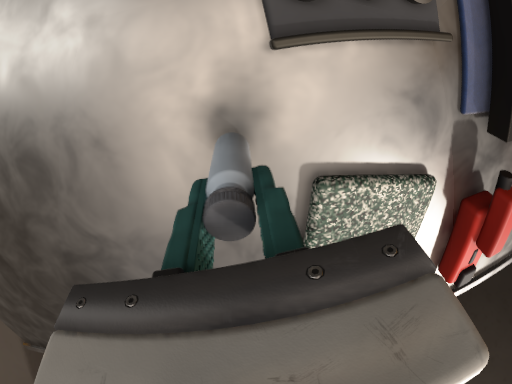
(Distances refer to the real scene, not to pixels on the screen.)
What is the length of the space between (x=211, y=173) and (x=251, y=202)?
0.032 metres

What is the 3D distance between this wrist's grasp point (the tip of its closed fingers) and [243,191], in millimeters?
39

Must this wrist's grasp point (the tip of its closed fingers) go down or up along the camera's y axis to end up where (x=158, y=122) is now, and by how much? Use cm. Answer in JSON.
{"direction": "up", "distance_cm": 4.9}

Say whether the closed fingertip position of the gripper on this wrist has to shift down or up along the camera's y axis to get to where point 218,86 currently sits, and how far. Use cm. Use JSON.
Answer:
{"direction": "up", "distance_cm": 7.2}

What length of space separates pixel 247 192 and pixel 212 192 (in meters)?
0.020

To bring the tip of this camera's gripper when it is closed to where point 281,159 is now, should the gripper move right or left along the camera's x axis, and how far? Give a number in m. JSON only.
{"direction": "right", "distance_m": 0.034}

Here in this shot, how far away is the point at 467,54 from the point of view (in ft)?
0.493

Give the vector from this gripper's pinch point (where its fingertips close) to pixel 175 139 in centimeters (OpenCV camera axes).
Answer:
(-4.9, -3.7, 3.3)

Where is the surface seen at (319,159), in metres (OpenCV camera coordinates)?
(0.053, -0.027, 0.204)

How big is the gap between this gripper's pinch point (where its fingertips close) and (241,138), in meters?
0.040

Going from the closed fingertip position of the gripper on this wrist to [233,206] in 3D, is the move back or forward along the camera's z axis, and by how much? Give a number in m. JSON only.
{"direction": "back", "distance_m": 0.046}

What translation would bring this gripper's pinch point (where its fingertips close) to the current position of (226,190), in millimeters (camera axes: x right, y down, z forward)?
(0, 3, -39)

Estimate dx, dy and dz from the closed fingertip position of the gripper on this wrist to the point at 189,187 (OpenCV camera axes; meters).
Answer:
(-0.042, 0.000, 0.055)

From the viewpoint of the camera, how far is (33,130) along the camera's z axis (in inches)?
6.35

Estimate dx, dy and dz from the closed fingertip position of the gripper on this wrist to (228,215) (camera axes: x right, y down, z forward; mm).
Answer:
(2, 14, -44)

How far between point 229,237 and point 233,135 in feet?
0.275

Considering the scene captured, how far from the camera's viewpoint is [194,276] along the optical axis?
0.065m

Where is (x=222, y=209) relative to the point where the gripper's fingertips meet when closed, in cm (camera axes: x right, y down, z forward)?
(-0.1, 1.1, -4.6)

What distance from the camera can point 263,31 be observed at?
5.90 inches

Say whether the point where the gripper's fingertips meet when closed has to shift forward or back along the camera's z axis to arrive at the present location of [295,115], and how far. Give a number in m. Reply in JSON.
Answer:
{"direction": "forward", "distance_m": 0.032}
